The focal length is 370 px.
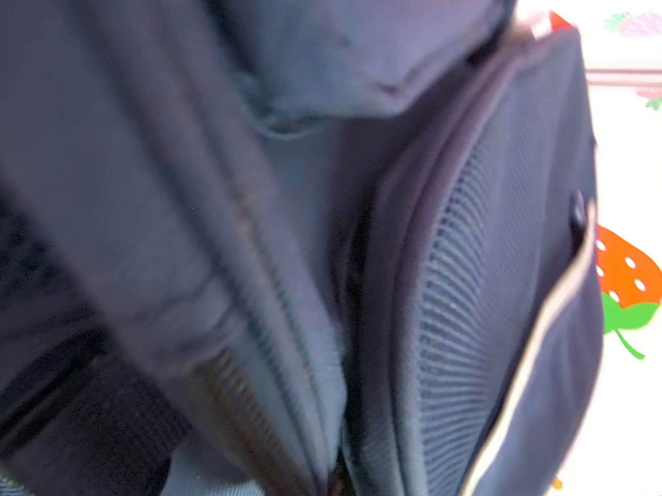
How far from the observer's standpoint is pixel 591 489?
0.64 meters

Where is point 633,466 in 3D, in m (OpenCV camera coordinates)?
(0.484, 0.328, 0.620)

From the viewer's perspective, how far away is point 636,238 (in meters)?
0.66

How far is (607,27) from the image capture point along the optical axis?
624mm

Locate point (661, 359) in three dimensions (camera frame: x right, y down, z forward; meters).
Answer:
(0.527, 0.167, 0.622)

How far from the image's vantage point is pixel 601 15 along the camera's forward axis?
0.60 meters

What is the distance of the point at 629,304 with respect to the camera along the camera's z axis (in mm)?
653

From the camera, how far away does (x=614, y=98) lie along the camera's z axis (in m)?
0.71

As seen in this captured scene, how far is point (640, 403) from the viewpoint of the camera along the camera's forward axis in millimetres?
627

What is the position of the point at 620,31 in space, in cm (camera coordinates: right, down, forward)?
(46.0, -32.2, 62.2)

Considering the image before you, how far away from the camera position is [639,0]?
1.834ft

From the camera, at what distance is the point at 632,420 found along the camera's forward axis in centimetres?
62.8
